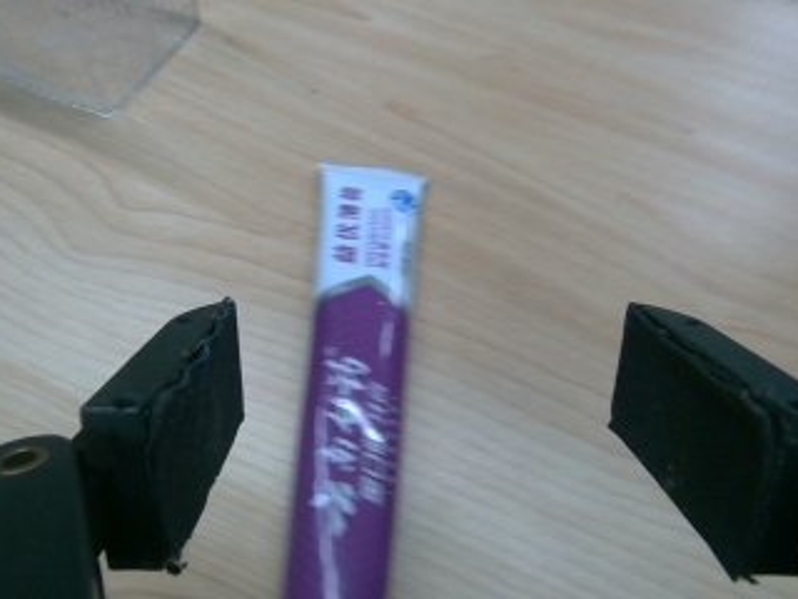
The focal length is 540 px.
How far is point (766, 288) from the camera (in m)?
0.229
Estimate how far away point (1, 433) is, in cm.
17.6
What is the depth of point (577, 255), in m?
0.229
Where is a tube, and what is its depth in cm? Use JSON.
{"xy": [357, 400], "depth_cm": 16.9}
